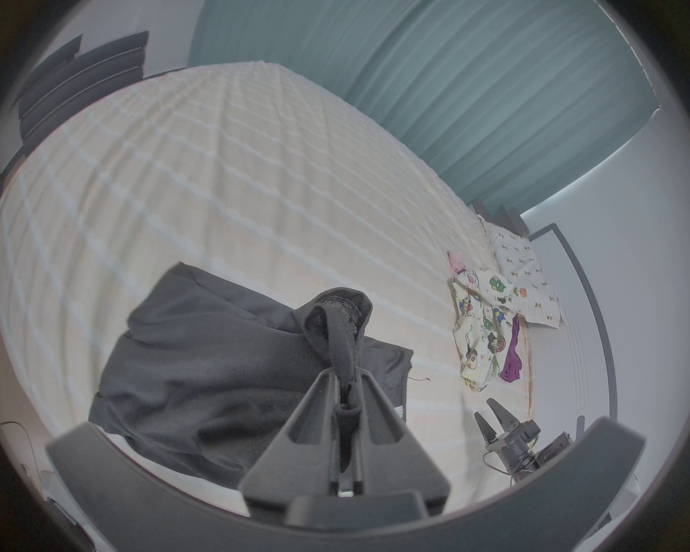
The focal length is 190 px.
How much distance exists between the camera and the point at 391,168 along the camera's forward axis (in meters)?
0.590

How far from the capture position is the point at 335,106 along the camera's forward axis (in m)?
0.643

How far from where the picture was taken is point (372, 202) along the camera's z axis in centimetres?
42.3

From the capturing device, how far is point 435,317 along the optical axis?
0.373 m

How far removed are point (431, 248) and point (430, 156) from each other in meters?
1.113

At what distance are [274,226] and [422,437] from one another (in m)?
0.419

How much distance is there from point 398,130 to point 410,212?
1036 millimetres

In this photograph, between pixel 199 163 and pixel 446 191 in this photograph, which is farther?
pixel 446 191

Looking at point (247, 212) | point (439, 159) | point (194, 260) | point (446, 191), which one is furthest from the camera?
point (439, 159)

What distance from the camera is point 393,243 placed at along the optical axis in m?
0.397

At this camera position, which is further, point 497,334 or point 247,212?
point 497,334

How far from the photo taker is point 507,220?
1.169 metres

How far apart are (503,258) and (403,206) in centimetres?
73.2

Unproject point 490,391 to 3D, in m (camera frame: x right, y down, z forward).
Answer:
(0.421, 0.331, 0.392)

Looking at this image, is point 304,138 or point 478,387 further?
point 304,138

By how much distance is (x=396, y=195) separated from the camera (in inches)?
19.94

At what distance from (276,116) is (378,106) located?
3.349 ft

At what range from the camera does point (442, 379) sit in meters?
0.313

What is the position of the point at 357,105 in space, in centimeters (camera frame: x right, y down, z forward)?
(9.2, -118.5, 100.8)

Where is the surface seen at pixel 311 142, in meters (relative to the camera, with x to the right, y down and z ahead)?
(-0.083, -0.343, 0.411)

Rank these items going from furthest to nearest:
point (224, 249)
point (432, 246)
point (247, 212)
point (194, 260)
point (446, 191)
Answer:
1. point (446, 191)
2. point (432, 246)
3. point (247, 212)
4. point (224, 249)
5. point (194, 260)

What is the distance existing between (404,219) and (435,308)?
9.52 inches

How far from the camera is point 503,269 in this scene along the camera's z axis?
0.748 m
